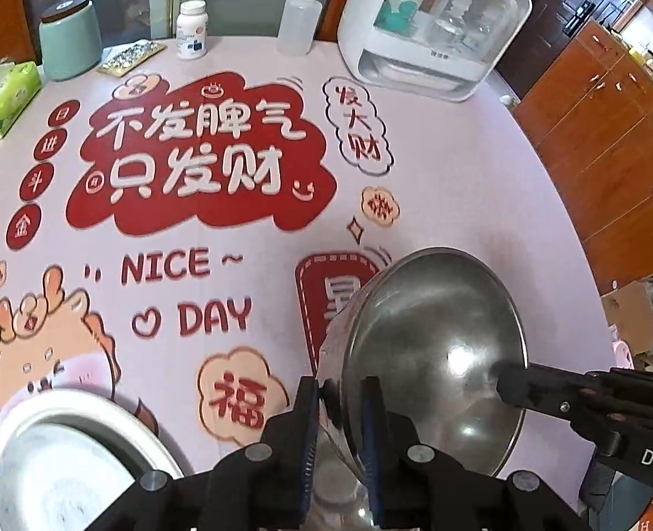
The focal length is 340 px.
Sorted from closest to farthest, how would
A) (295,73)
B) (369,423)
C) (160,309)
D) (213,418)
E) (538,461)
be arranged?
(369,423)
(213,418)
(160,309)
(538,461)
(295,73)

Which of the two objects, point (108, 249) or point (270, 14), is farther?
point (270, 14)

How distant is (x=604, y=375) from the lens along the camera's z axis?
13.4 cm

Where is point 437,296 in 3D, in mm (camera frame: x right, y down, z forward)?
(52, 14, 156)

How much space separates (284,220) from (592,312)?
20.24 inches

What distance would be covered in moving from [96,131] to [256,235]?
0.944ft

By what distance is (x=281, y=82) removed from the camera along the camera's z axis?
48.0cm

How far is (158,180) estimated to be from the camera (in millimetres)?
352

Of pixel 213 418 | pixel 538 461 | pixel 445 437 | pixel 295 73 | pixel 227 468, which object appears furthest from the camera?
pixel 295 73

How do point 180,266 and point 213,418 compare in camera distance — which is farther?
point 180,266

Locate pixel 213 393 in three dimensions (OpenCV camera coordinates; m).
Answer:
(-0.100, 0.109, 0.273)

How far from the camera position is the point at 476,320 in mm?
160

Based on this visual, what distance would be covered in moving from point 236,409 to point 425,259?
218 millimetres

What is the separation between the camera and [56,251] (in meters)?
0.286

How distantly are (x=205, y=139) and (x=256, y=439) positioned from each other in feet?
1.144

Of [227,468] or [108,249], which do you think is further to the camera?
[108,249]

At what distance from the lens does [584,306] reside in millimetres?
446

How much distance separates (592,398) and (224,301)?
295mm

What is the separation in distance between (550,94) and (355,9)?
75.11 inches

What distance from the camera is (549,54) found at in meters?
1.935

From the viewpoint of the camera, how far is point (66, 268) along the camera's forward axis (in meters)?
0.282

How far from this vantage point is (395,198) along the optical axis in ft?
1.384

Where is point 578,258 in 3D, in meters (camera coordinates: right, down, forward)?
(0.447, -0.025, 0.490)
